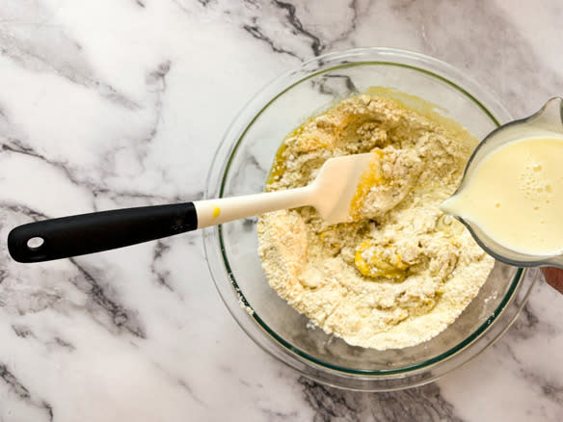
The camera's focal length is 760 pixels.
Question: the bowl rim broader than 500 mm
True or false?
Answer: false

Question: Which sits in front relative to the camera, the glass mixing bowl or the black spatula handle at x=98, y=231?
Answer: the black spatula handle

Question: How much distance lies between the black spatula handle at x=98, y=231 and the cream colored batter liquid at x=528, y=196, point to point?
Answer: ~271 mm

Question: Tell me the actual length of the black spatula handle at x=98, y=231.
Answer: ~119 mm

Question: I'm curious how wide the dry ingredient mixture at x=385, y=231 is.
Answer: ~197 mm

